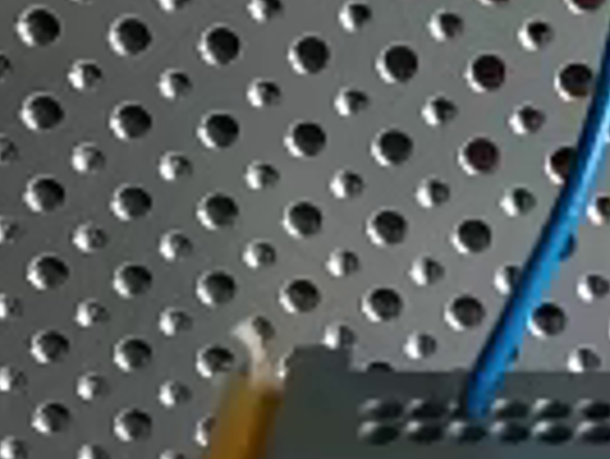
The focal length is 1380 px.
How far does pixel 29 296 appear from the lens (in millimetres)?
345

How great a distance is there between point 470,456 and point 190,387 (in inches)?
9.56

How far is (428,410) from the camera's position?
4.61 inches

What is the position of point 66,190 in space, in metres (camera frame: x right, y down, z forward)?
(-0.055, -0.009, 0.333)

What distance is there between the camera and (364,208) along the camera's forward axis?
32.4 cm

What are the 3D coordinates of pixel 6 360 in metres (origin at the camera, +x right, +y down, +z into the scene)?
(-0.072, 0.032, 0.353)

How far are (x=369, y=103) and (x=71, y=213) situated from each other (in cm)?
7.6

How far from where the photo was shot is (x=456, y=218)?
32.1 cm

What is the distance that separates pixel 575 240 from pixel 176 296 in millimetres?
97

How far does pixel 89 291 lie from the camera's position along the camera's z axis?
342mm

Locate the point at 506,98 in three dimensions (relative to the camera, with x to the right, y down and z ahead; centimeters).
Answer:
(4.5, -3.0, 30.9)

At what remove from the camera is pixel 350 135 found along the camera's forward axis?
318mm

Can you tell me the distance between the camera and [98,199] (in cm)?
33.3

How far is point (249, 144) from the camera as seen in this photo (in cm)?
32.2

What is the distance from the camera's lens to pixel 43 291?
0.344m
